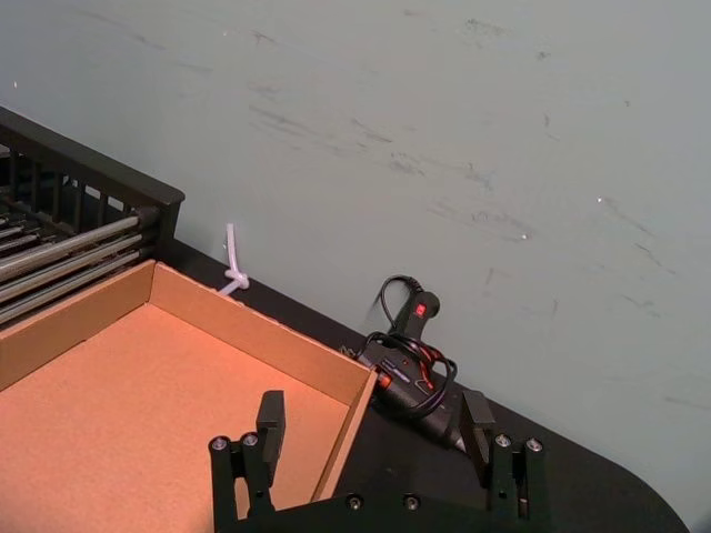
### What depth does the camera see the spot at pixel (620, 313) at? (Unit: mm)
Depth: 359 millimeters.

### Give me the depth of the spot at pixel (280, 151). (Unit: mm)
About 405 millimeters from the camera.

### Say which is nearer to the lens: the spot at pixel (257, 228) or the spot at pixel (682, 289).
The spot at pixel (682, 289) is the nearer one.

### The spot at pixel (53, 356) closer than the spot at pixel (546, 184)?
yes

